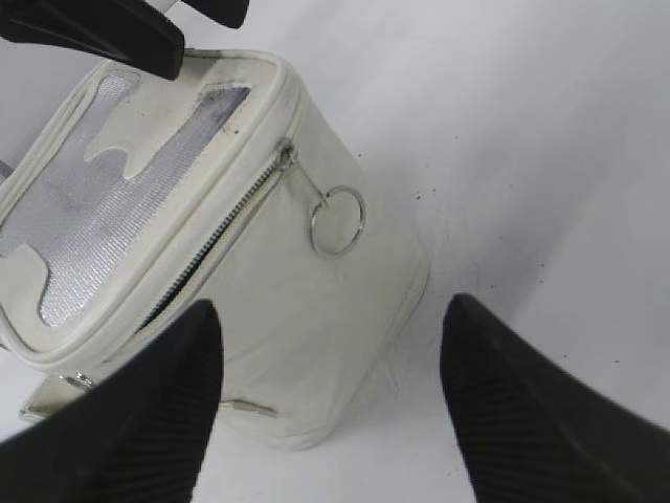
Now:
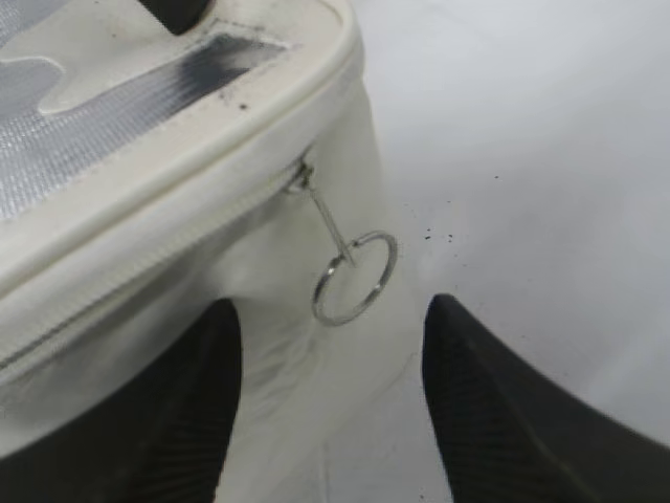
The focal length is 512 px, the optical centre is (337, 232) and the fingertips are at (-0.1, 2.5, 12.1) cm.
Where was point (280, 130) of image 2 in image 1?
[258, 135]
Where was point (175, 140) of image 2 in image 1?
[207, 162]
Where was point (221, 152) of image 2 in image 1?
[231, 158]
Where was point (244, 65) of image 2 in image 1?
[230, 107]
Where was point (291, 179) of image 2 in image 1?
[278, 161]
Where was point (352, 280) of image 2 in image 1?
[345, 225]
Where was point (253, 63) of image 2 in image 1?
[235, 105]
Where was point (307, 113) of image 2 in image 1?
[270, 121]
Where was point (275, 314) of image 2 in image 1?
[295, 257]
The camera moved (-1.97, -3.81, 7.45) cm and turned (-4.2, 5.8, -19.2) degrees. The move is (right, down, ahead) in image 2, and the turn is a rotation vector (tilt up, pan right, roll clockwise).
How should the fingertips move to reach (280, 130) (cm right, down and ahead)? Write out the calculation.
Match in image 1: (258, 135)
Lens distortion: small
Corrected for the turn = (258, 135) rotated by (4.2, -5.8, 19.2) degrees = (247, 64)
Disparity in y = 64 - 130 = -66 px
Pixels from centre = 64 - 232 = -168 px
Depth = (focal length × move down - pixels from centre × move ahead) / disparity = (512 × (-3.81) - (-168) × 7.45) / (-66) = (-1950.72 - (-1251.6)) / (-66) = -699.12 / (-66) = 10.6 cm
Right of the camera = (x - centre x) × depth / focal length = (280 - 337) × 10.6 / 512 = -1.2 cm
Down from the camera = (y - centre y) × depth / focal length = (130 - 232) × 10.6 / 512 = -2.1 cm
From the fingertips = (right, down, depth) - fingertips = (-1.2, -2.1, 10.6) - (-0.1, 2.5, 12.1) = (-1.1, -4.6, -1.5) cm
Is that point where the fingertips would close? no
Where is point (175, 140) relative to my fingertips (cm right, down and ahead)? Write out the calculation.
Match in image 1: (207, 162)
Lens distortion: small
Corrected for the turn = (207, 162) rotated by (4.2, -5.8, 19.2) degrees = (187, 72)
Disparity in y = 72 - 140 = -68 px
Pixels from centre = 72 - 232 = -160 px
Depth = (focal length × move down - pixels from centre × move ahead) / disparity = (512 × (-3.81) - (-160) × 7.45) / (-68) = (-1950.72 - (-1192)) / (-68) = -758.72 / (-68) = 11.2 cm
Right of the camera = (x - centre x) × depth / focal length = (175 - 337) × 11.2 / 512 = -3.5 cm
Down from the camera = (y - centre y) × depth / focal length = (140 - 232) × 11.2 / 512 = -2.0 cm
From the fingertips = (right, down, depth) - fingertips = (-3.5, -2.0, 11.2) - (-0.1, 2.5, 12.1) = (-3.4, -4.5, -0.9) cm
Is that point where the fingertips would close? no
